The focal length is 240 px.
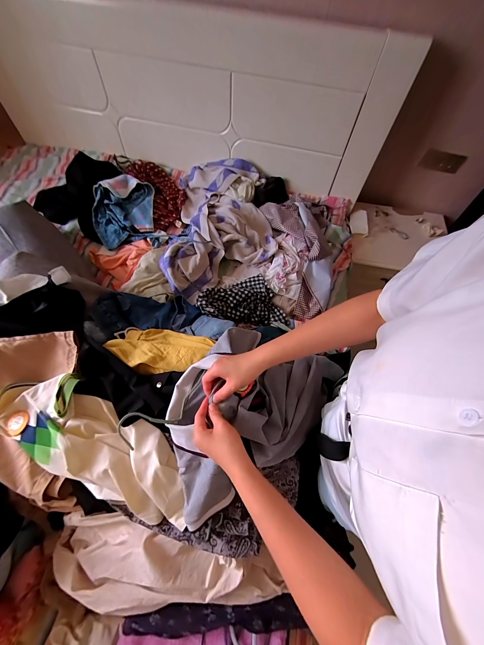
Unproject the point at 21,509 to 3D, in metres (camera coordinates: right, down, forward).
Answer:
(-0.518, 0.440, 0.560)

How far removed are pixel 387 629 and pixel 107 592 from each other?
53.6 cm

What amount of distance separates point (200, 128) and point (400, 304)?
1142 millimetres

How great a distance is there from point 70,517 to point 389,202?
166.4 cm

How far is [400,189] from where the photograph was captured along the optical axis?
1.133 metres

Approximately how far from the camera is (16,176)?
117.5 cm

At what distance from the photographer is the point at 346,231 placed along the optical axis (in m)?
1.056

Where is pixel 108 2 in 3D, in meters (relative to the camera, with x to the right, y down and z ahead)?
(-0.471, -1.132, 0.841)

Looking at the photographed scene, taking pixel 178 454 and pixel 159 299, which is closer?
pixel 178 454

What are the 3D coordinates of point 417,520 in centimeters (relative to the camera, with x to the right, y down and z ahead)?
(12.0, 13.6, 16.3)

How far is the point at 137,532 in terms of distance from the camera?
50.0cm

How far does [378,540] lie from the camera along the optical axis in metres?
0.186

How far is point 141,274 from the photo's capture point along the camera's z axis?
0.852 metres

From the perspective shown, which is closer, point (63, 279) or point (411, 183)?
point (63, 279)

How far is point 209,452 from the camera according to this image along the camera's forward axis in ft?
1.216

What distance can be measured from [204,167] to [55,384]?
1052 millimetres

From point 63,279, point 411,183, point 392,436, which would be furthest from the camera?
point 411,183

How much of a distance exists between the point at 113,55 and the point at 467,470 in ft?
4.950

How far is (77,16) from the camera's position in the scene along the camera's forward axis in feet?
2.718

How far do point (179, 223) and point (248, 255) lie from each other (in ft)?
1.149

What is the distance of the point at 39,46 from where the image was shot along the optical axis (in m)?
0.947

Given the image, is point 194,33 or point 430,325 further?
point 194,33

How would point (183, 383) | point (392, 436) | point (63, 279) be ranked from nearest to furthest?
point (392, 436), point (183, 383), point (63, 279)
